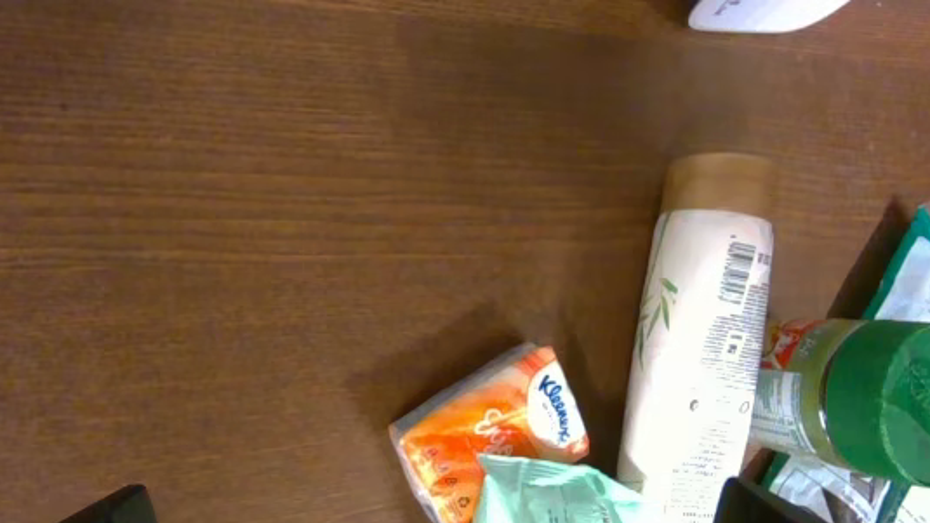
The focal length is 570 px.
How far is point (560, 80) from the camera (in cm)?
26.7
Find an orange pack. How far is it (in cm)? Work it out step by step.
Pixel: (504, 414)
Opposite edges: (413, 489), (568, 389)
Apparent size = √((568 - 413)² + (489 - 389)²) = 184 px
Physical size ≈ 7.6 cm
Distance from the camera = focal length × physical size / apparent size = 570 × 7.6 / 184 = 23.5 cm
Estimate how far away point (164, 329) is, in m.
0.213
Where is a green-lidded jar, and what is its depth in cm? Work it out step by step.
Pixel: (873, 393)
Opposite edges: (860, 471), (890, 321)
Apparent size = √((890 - 860)² + (471 - 321)²) = 153 px
Physical size ≈ 6.3 cm
Distance from the camera = focal length × physical size / apparent size = 570 × 6.3 / 153 = 23.5 cm
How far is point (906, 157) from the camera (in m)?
0.344
